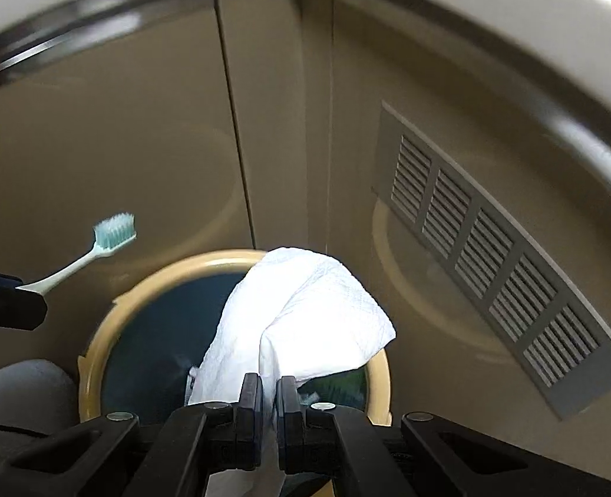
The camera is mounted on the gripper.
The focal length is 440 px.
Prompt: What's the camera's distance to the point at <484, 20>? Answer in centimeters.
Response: 15.9

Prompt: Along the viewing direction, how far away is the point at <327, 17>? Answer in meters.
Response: 0.296

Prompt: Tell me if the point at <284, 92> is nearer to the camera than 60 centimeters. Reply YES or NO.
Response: YES

